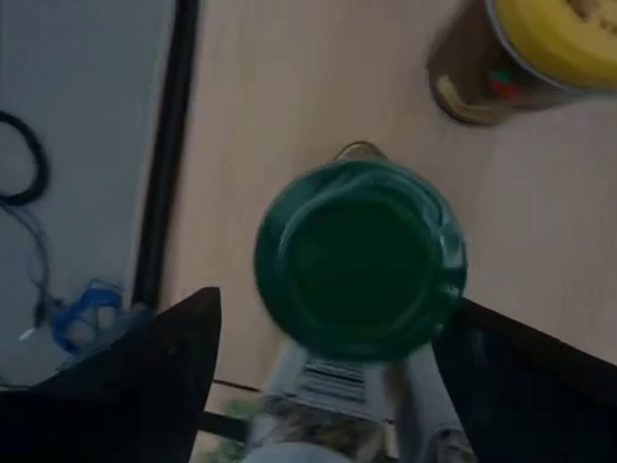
gripper line to the green-lidded jar seen at <359, 257>, vertical (wrist cam)	Up by 2.5 cm.
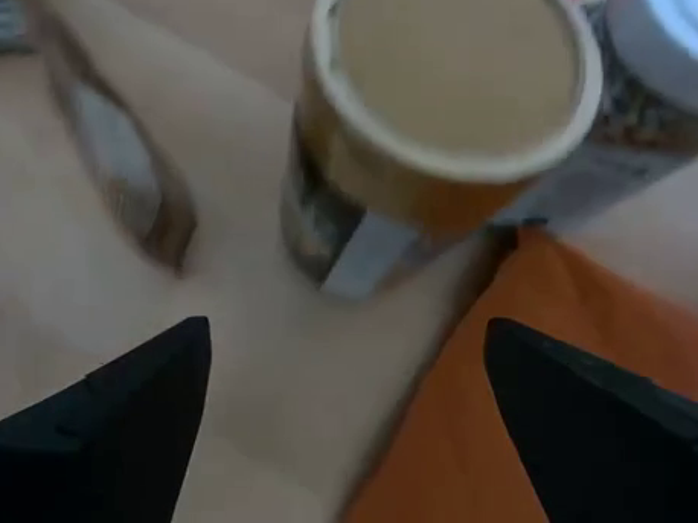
gripper line to the orange packet seen at <457, 432>, vertical (wrist cam)	Down by 6.7 cm.
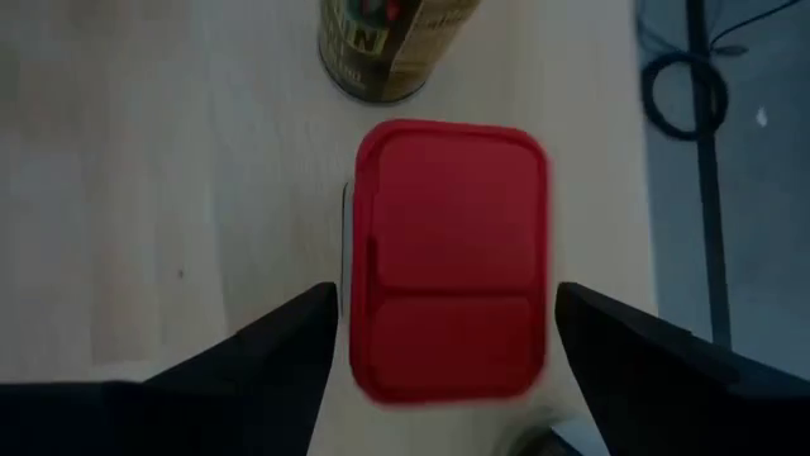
gripper line to the red tin seen at <451, 253>, vertical (wrist cam)	Up by 1.7 cm.
